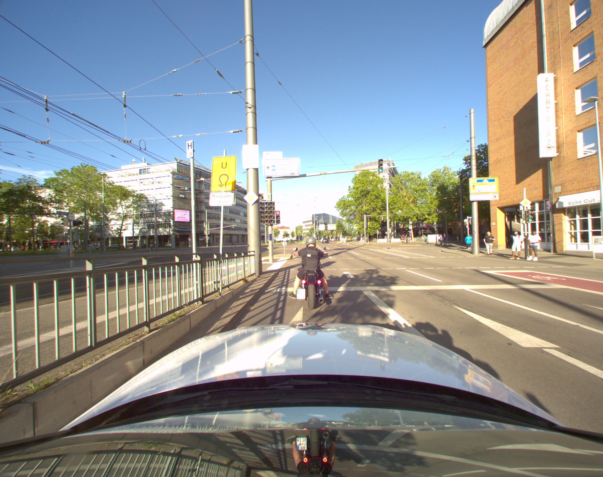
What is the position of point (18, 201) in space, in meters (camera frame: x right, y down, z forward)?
(-47.73, -5.79, 37.48)

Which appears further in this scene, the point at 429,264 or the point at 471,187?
the point at 471,187

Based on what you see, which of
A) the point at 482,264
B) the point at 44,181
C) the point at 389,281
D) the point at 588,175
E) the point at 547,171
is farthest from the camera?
the point at 44,181

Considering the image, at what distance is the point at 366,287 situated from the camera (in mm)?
6785

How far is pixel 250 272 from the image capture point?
789cm

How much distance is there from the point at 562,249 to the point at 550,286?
13.6 m

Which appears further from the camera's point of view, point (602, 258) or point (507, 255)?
point (507, 255)

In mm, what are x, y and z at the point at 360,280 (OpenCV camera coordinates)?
(1937, 1532, 8066)

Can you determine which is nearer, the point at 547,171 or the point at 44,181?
the point at 547,171

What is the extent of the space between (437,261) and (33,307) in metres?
16.4

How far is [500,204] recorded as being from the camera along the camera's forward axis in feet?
67.5

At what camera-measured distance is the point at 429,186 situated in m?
65.2

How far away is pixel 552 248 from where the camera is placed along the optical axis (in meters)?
16.0

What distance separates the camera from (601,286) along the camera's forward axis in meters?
6.61

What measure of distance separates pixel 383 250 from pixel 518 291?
18.3m

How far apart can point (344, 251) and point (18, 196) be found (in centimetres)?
5488

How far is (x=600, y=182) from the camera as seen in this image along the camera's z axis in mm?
12173

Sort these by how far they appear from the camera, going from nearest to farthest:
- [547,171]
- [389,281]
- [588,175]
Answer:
1. [389,281]
2. [588,175]
3. [547,171]

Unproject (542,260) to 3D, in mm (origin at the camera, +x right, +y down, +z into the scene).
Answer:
(13788, 1319, 13122)

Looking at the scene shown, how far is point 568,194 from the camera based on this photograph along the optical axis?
15.1 metres

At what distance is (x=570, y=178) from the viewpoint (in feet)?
48.9

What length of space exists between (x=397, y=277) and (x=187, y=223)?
71.4 meters

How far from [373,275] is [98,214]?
6506cm
